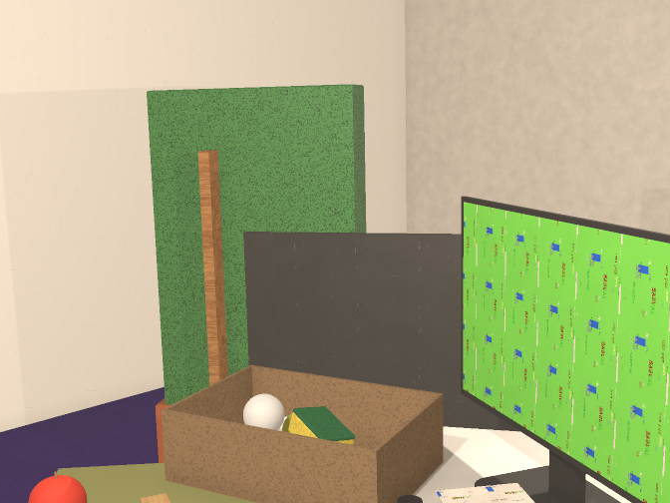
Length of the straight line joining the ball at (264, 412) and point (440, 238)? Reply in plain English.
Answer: The distance is about 0.54 meters.
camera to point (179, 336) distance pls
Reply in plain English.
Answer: Approximately 2.56 meters.
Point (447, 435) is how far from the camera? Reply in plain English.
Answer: It's roughly 1.53 meters from the lens.
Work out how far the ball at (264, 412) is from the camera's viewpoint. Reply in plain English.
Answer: Around 1.32 meters.
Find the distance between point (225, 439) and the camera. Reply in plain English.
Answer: Approximately 1.29 meters.
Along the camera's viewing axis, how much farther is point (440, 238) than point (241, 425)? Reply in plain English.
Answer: Looks like 0.39 meters.
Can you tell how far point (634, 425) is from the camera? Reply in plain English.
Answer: Approximately 1.07 meters.
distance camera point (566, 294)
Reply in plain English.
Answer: I'd say 1.18 meters.
